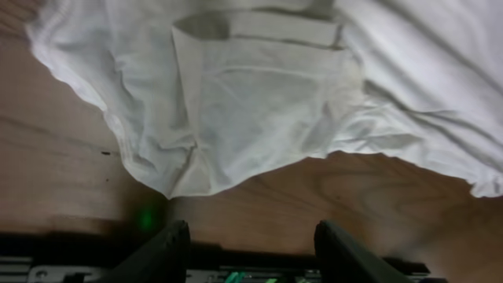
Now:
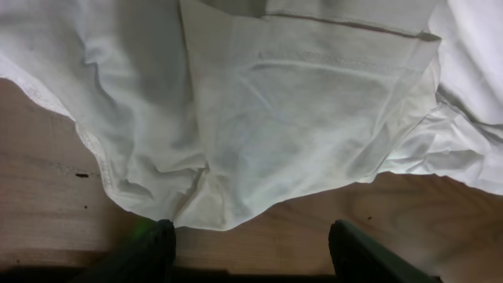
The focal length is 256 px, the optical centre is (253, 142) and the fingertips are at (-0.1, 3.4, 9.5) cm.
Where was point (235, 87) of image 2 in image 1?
[210, 85]
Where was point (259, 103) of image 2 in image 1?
[229, 96]
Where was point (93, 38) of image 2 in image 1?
[119, 55]
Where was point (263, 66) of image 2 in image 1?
[230, 70]
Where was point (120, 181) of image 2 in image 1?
[134, 154]
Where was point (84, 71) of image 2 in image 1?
[114, 75]
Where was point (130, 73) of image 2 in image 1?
[143, 76]
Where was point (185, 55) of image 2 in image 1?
[176, 65]
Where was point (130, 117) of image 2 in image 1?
[142, 106]
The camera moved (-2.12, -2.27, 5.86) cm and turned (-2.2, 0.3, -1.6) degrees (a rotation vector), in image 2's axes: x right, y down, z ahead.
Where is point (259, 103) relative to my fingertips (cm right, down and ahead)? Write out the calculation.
In image 1: (229, 96)
Lens distortion: small
With the camera's turn undone = (229, 96) rotated by (2.2, -0.3, 1.6) degrees = (229, 85)
Disparity in x = 229 − 259 = -30 px
Pixels from centre = 229 − 253 = -24 px
Depth = (focal length × move right − pixels from centre × move ahead) / disparity = (256 × (-2.12) − (-24) × 5.86) / (-30) = (-542.72 − (-140.64)) / (-30) = -402.08 / (-30) = 13.4 cm
Right of the camera = (x − centre x) × depth / focal length = (259 − 253) × 13.4 / 256 = 0.3 cm
Down from the camera = (y − centre y) × depth / focal length = (103 − 142) × 13.4 / 256 = -2.0 cm
From the fingertips = (right, down, depth) − fingertips = (0.3, -2.0, 13.4) − (-0.1, 3.4, 9.5) = (0.4, -5.4, 3.9) cm
Would closing now pinch that exact spot? no
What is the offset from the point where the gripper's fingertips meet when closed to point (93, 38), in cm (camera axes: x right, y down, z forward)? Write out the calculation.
In image 1: (119, 55)
Lens distortion: small
With the camera's turn undone = (119, 55) rotated by (2.2, -0.3, 1.6) degrees = (118, 40)
Disparity in x = 118 − 93 = 25 px
Pixels from centre = 118 − 253 = -135 px
Depth = (focal length × move right − pixels from centre × move ahead) / disparity = (256 × (-2.12) − (-135) × 5.86) / 25 = (-542.72 − (-791.1)) / 25 = 248.38 / 25 = 9.9 cm
Right of the camera = (x − centre x) × depth / focal length = (93 − 253) × 9.9 / 256 = -6.2 cm
Down from the camera = (y − centre y) × depth / focal length = (38 − 142) × 9.9 / 256 = -4.0 cm
From the fingertips = (right, down, depth) − fingertips = (-6.2, -4.0, 9.9) − (-0.1, 3.4, 9.5) = (-6.1, -7.4, 0.4) cm
Would closing now pinch that exact spot? no
